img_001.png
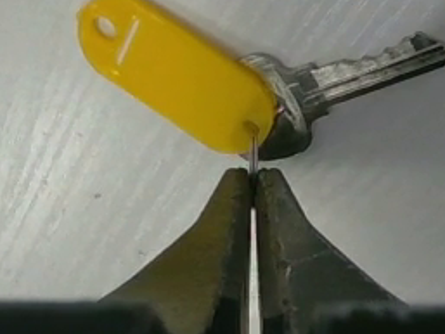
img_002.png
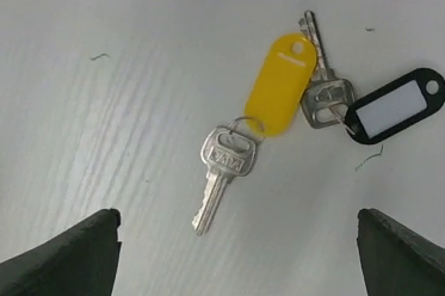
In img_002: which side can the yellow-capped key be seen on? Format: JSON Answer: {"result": "right"}
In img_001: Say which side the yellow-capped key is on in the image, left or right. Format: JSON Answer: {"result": "left"}
